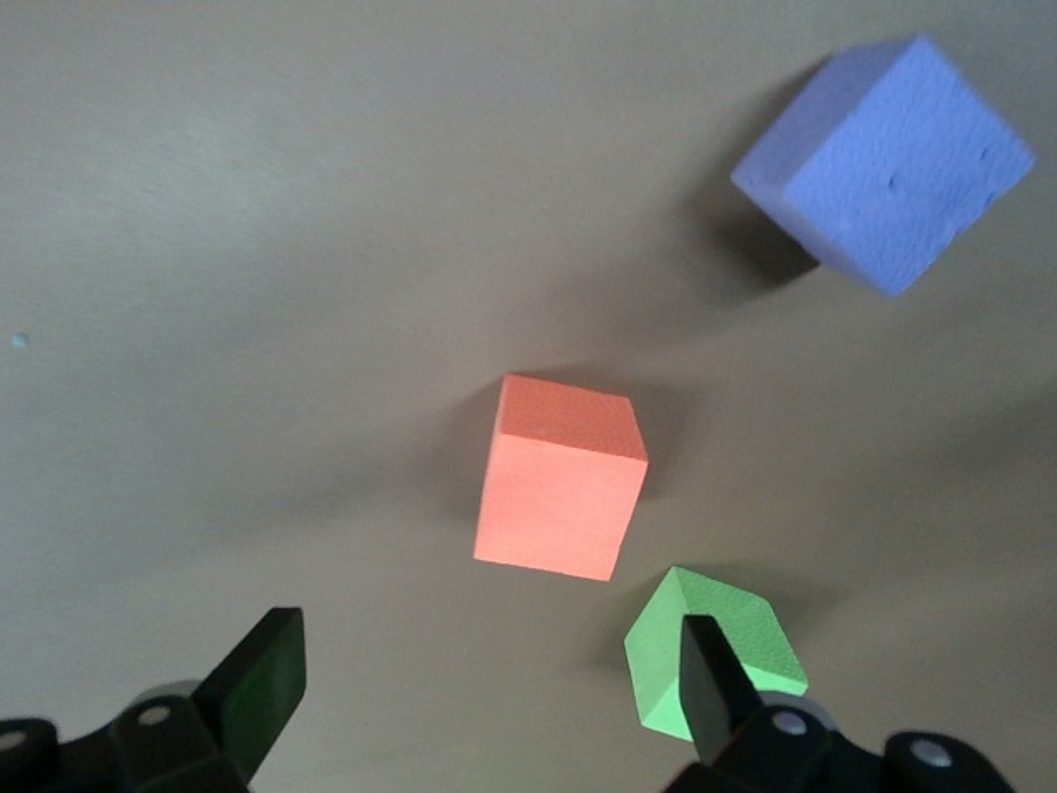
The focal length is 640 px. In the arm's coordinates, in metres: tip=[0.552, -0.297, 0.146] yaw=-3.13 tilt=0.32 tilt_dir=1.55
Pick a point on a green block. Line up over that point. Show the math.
Green block: at (659, 650)
Spot straight below the gripper: (508, 465)
Offset right in the image ≈ 0.072 m
Offset up in the image ≈ -0.124 m
Image right, in the arm's axes = (cos(yaw), sin(yaw)) = (cos(-3.13), sin(-3.13)) = (-1.000, -0.012)
Image up, in the arm's axes = (-sin(yaw), cos(yaw)) = (0.012, -1.000)
Move = offset right × image right + offset up × image up = 0.072 × (-1.000, -0.012) + (-0.124) × (0.012, -1.000) = (-0.073, 0.123) m
Target = tip + move = (0.552, -0.297) + (-0.073, 0.123) = (0.479, -0.174) m
Distance to move = √((-0.073)² + 0.123²) = 0.143 m
Lined up to begin with (within 0.02 m)? 0.143 ≥ 0.02, so no
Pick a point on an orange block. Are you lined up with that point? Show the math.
Orange block: at (562, 476)
Spot straight below the gripper: (508, 465)
Offset right in the image ≈ 0.021 m
Offset up in the image ≈ -0.005 m
Image right, in the arm's axes = (cos(yaw), sin(yaw)) = (cos(-3.13), sin(-3.13)) = (-1.000, -0.012)
Image up, in the arm's axes = (-sin(yaw), cos(yaw)) = (0.012, -1.000)
Move = offset right × image right + offset up × image up = 0.021 × (-1.000, -0.012) + (-0.005) × (0.012, -1.000) = (-0.021, 0.005) m
Target = tip + move = (0.552, -0.297) + (-0.021, 0.005) = (0.531, -0.292) m
Distance to move = √((-0.021)² + 0.005²) = 0.022 m
Lined up (within 0.02 m)? 0.022 ≥ 0.02, so no
